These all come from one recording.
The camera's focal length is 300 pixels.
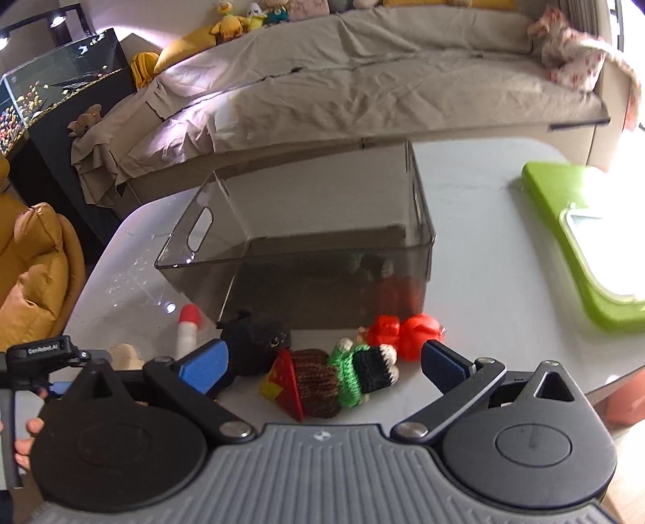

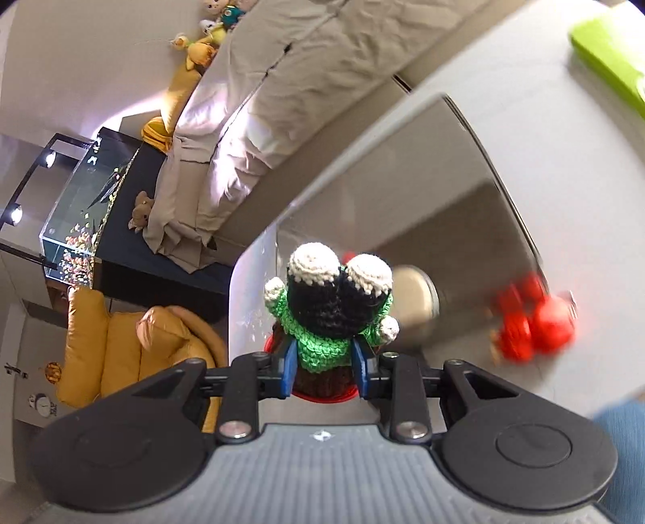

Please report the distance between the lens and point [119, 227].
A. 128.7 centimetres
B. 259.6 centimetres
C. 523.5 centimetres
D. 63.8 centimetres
A
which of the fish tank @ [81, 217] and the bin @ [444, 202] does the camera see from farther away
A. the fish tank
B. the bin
A
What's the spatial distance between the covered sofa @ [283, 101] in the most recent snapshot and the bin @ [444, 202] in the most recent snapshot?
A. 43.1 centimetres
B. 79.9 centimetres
B
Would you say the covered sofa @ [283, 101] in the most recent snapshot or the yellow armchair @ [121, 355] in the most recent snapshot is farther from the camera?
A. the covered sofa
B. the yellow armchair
B
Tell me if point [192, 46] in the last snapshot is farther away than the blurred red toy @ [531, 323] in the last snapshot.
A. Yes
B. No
A
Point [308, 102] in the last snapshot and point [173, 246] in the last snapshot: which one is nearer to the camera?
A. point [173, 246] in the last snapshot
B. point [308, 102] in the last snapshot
B
